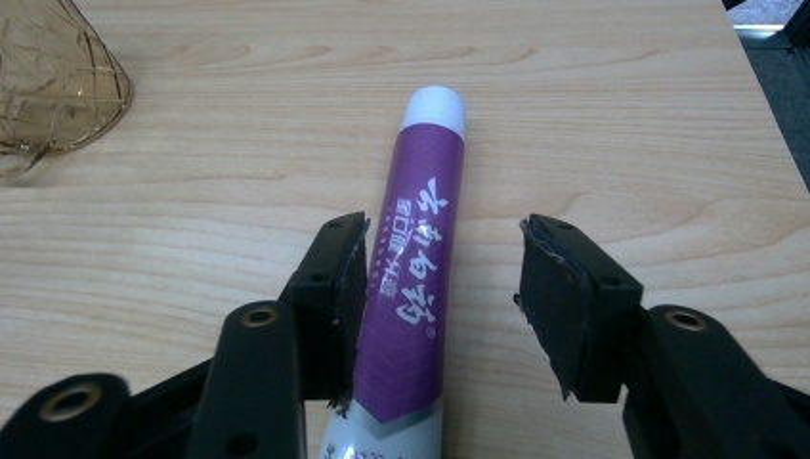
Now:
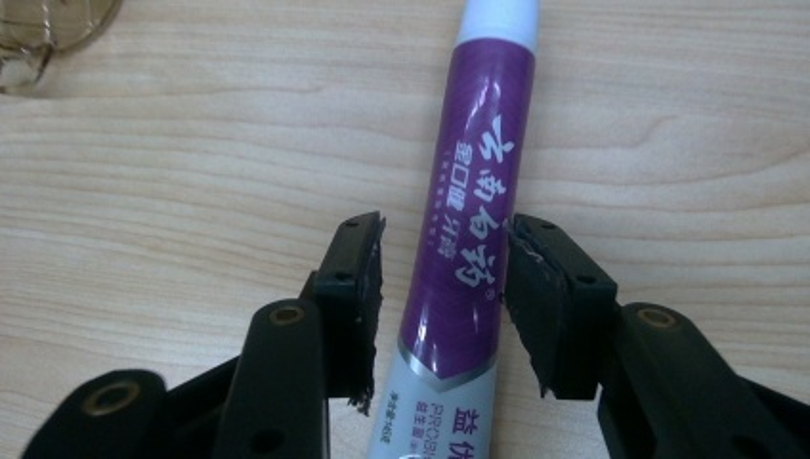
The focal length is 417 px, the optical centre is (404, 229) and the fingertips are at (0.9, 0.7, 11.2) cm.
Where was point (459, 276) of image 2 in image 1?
[400, 313]
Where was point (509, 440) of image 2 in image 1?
out of view
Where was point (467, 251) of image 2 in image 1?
[407, 290]
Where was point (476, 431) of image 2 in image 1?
out of view
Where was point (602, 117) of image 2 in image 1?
[527, 194]
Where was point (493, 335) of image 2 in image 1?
[438, 375]
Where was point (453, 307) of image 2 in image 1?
[393, 345]
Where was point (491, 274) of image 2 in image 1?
[432, 313]
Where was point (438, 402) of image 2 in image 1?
[378, 451]
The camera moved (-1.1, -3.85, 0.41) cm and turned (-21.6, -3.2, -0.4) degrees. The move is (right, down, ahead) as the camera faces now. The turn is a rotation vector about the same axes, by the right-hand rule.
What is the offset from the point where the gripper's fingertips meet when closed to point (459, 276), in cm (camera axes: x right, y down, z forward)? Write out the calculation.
Same point in image 1: (400, 313)
Lens distortion: small
Corrected for the turn = (400, 313) rotated by (21.6, 3.2, 0.4) degrees = (424, 154)
Disparity in y = 154 - 276 = -122 px
Pixels from centre = 154 - 229 = -75 px
Depth = (focal length * move down - pixels from centre * move ahead) / disparity = (417 * (-3.85) - (-75) * 0.41) / (-122) = (-1605.45 - (-30.75)) / (-122) = -1574.7 / (-122) = 12.9 cm
Right of the camera = (x - centre x) * depth / focal length = (459 - 404) * 12.9 / 417 = 1.7 cm
Down from the camera = (y - centre y) * depth / focal length = (276 - 229) * 12.9 / 417 = 1.5 cm
From the fingertips = (right, down, depth) - fingertips = (1.7, 1.5, 12.9) - (0.9, 0.7, 11.2) = (0.8, 0.8, 1.7) cm
Is that point where the fingertips would close? maybe
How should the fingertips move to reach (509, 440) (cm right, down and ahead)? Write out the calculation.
Same point in image 1: out of view, so can't triangulate
Depth by eye: about 14.4 cm
Right of the camera = (x - centre x) * depth / focal length = (509 - 404) * 14.4 / 417 = 3.6 cm
Down from the camera = (y - centre y) * depth / focal length = (440 - 229) * 14.4 / 417 = 7.3 cm
From the fingertips = (right, down, depth) - fingertips = (3.6, 7.3, 14.4) - (0.9, 0.7, 11.2) = (2.7, 6.6, 3.2) cm
Is that point where the fingertips would close? no
